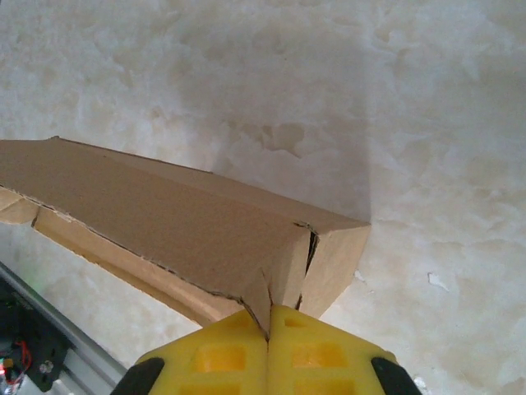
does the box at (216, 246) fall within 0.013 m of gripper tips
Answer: No
